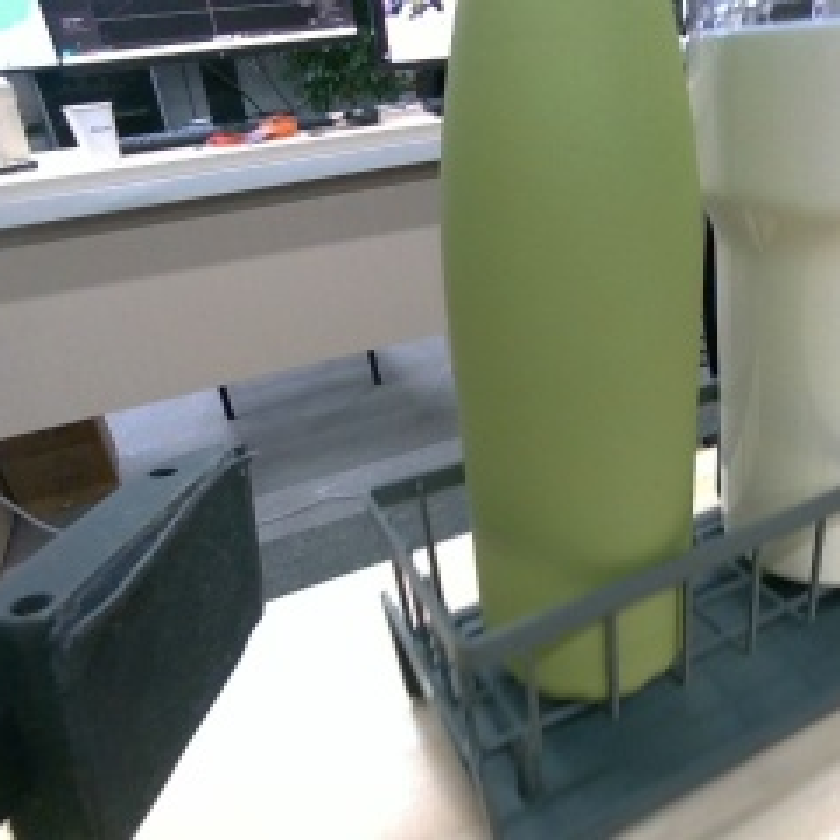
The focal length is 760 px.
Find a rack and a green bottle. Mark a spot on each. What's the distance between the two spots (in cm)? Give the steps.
Rack: at (789, 645), depth: about 29.4 cm
Green bottle: at (572, 215), depth: about 17.0 cm
Offset in the image plane: about 16.1 cm
Depth offset = 29.4 - 17.0 = 12.4 cm
Distance = sqrt(offset in the image plane^2 + depth offset^2) = sqrt(16.1^2 + 12.4^2) = 20.3 cm
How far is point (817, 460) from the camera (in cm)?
25.6
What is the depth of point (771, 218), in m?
0.226
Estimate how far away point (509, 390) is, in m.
0.193
